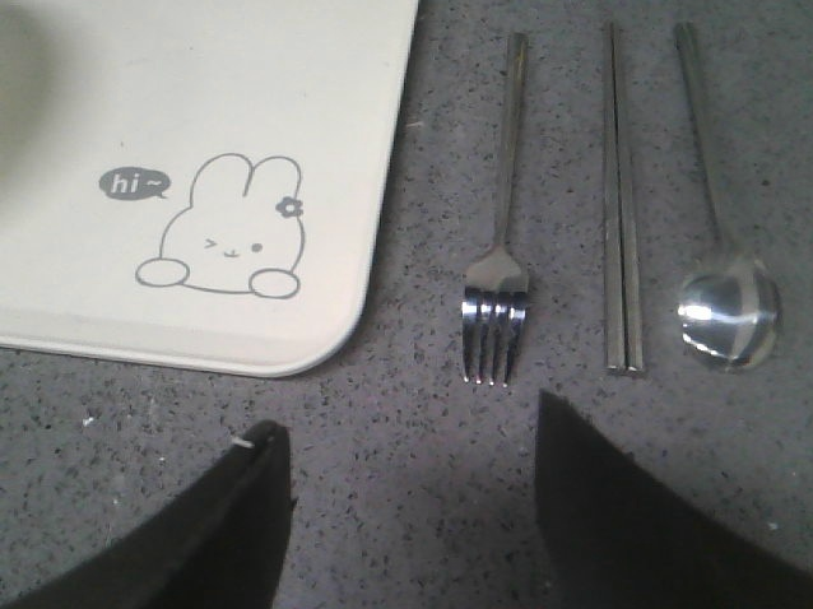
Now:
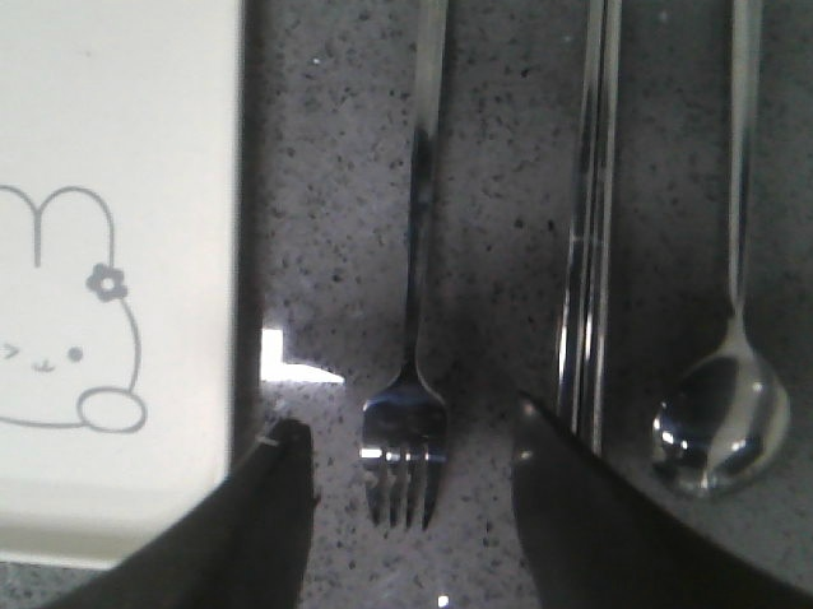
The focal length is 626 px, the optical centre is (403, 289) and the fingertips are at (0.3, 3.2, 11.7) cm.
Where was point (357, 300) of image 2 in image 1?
[458, 229]
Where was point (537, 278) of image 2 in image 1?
[584, 221]
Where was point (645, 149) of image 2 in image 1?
[648, 156]
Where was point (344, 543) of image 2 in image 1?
[439, 394]
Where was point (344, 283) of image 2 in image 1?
[450, 219]
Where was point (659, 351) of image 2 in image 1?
[676, 267]
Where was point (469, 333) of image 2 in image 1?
[538, 252]
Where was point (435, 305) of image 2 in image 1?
[513, 233]
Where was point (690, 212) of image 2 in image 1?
[682, 189]
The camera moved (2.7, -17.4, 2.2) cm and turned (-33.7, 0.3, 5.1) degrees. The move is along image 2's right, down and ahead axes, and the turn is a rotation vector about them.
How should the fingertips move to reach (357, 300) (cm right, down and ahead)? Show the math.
Match in image 1: (458, 229)
Lens distortion: small
Without the rotation = (458, 229) rotated by (33.7, -0.3, -5.1) degrees = (443, -227)
Disparity in y = -227 - 300 = -527 px
Pixels from centre = -227 - 289 = -516 px
Depth = (focal length * move down - pixels from centre * move ahead) / disparity = (626 * (-17.4) - (-516) * 2.2) / (-527) = (-10892.4 - (-1135.2)) / (-527) = -9757.2 / (-527) = 18.5 cm
Right of the camera = (x - centre x) * depth / focal length = (357 - 403) * 18.5 / 626 = -1.4 cm
Down from the camera = (y - centre y) * depth / focal length = (300 - 289) * 18.5 / 626 = 0.3 cm
From the fingertips = (right, down, depth) - fingertips = (-1.4, 0.3, 18.5) - (0.3, 3.2, 11.7) = (-1.7, -2.9, 6.8) cm
Between the fingers? no
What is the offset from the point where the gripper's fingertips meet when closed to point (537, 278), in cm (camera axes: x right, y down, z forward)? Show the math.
Match in image 1: (584, 221)
Lens distortion: small
Without the rotation = (584, 221) rotated by (33.7, -0.3, -5.1) degrees = (606, -257)
Disparity in y = -257 - 278 = -535 px
Pixels from centre = -257 - 289 = -546 px
Depth = (focal length * move down - pixels from centre * move ahead) / disparity = (626 * (-17.4) - (-546) * 2.2) / (-535) = (-10892.4 - (-1201.2)) / (-535) = -9691.2 / (-535) = 18.1 cm
Right of the camera = (x - centre x) * depth / focal length = (537 - 403) * 18.1 / 626 = 3.9 cm
Down from the camera = (y - centre y) * depth / focal length = (278 - 289) * 18.1 / 626 = -0.3 cm
From the fingertips = (right, down, depth) - fingertips = (3.9, -0.3, 18.1) - (0.3, 3.2, 11.7) = (3.6, -3.5, 6.4) cm
Between the fingers? no
